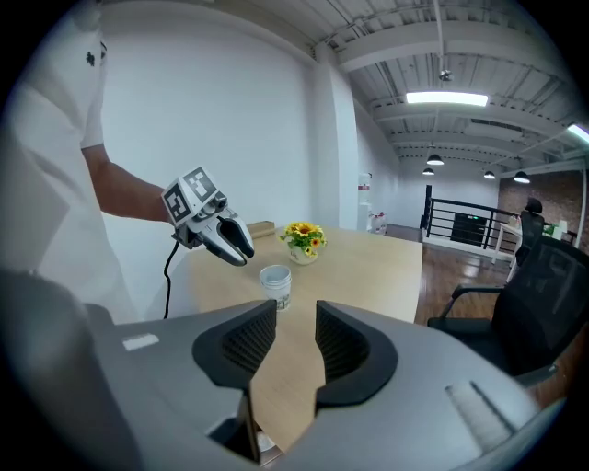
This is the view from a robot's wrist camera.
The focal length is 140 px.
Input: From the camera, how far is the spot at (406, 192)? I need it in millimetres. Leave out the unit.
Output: 4195
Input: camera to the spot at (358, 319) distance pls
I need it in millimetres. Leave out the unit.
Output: 73
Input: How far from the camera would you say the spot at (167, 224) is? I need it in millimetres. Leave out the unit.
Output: 611
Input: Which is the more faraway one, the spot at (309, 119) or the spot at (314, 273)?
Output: spot at (309, 119)
